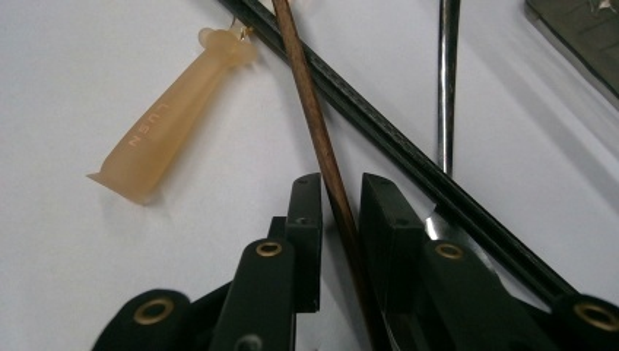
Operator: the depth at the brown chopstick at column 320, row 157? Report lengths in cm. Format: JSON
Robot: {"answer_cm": 11.4}
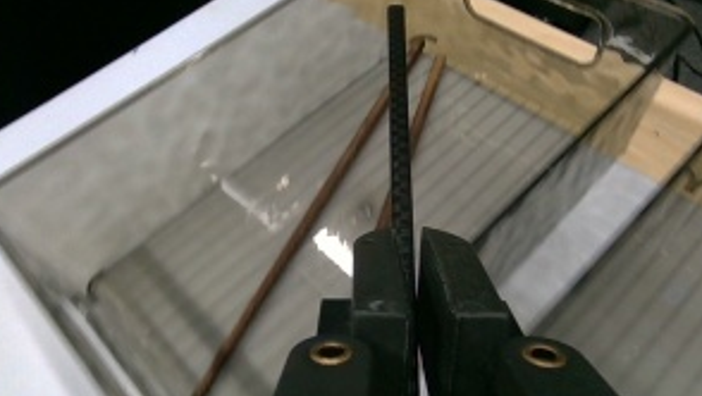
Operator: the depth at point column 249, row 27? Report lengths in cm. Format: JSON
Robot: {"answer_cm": 24.8}
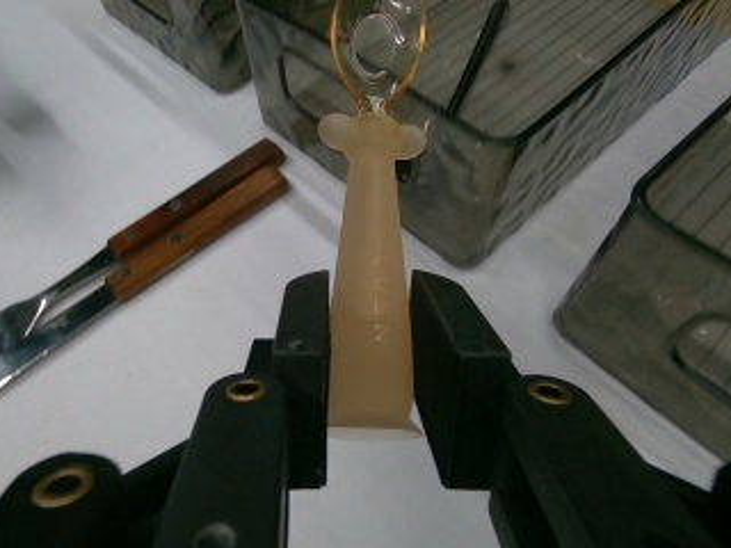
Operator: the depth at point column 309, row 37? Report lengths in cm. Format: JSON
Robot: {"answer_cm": 19.4}
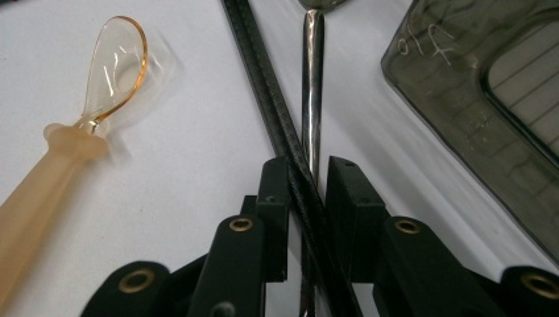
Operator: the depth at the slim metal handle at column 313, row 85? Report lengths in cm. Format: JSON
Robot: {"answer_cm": 12.8}
